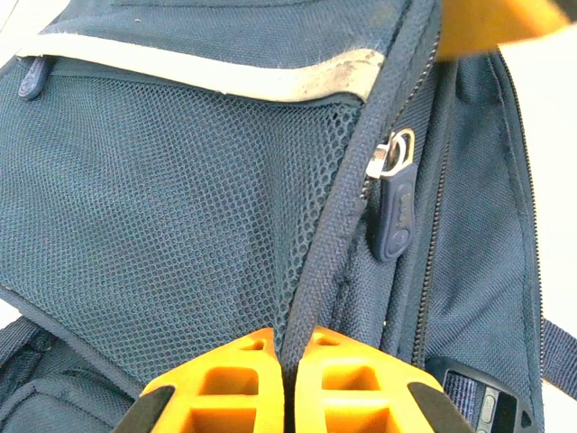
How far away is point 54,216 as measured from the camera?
13.2 cm

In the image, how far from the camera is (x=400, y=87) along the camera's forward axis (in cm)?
7.5

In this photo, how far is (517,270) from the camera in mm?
165

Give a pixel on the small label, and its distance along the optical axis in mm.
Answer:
(488, 408), 135 mm

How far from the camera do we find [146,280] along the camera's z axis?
0.111 m

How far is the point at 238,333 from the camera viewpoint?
3.79 inches

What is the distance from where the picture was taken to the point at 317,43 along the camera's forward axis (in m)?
0.092

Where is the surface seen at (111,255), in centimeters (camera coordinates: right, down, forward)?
(-5.9, 1.4, 11.8)

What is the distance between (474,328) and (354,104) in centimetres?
12.7

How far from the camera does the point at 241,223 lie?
10.3cm

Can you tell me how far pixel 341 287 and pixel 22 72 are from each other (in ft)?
0.628

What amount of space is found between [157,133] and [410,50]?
0.087 m

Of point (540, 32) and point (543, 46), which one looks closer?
point (540, 32)

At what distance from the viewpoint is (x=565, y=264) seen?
17.2 cm

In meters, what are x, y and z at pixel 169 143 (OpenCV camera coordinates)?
(-0.040, -0.024, 0.121)

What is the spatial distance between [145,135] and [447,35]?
101 mm

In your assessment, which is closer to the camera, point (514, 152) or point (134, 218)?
point (134, 218)

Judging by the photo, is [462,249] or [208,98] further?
[462,249]
